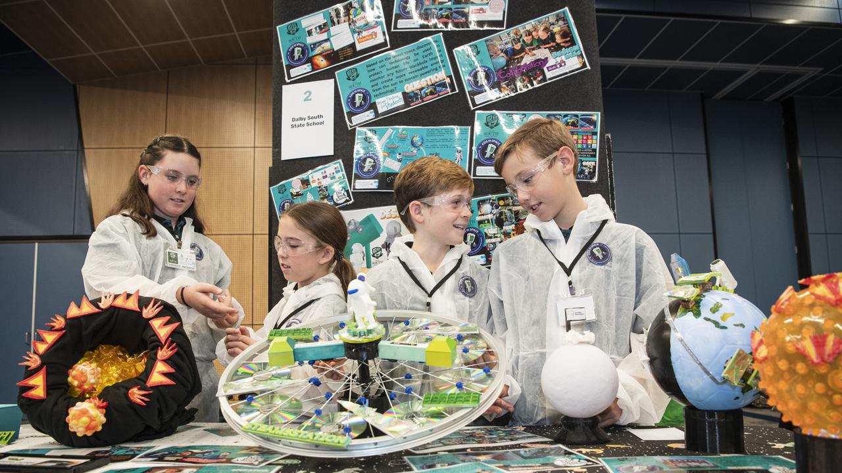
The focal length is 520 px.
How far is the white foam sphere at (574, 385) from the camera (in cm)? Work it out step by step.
Edge pixels: (540, 380), (618, 380)
Physical size ~ 18.2 cm
Apparent size = 618 - 540 = 78 px
Depth = focal length * physical size / apparent size = 520 * 18.2 / 78 = 121.3 cm
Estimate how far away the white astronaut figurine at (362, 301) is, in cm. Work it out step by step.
Edge pixels: (360, 273), (362, 329)
Physical size ~ 12.4 cm
Apparent size = sqrt((362 - 360)**2 + (329 - 273)**2) = 56 px
Depth = focal length * physical size / apparent size = 520 * 12.4 / 56 = 115.1 cm
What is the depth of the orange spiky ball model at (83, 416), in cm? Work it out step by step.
Edge pixels: (65, 419), (106, 419)
Physical size ~ 9.8 cm
Apparent size = 106 - 65 = 41 px
Depth = focal length * physical size / apparent size = 520 * 9.8 / 41 = 124.3 cm
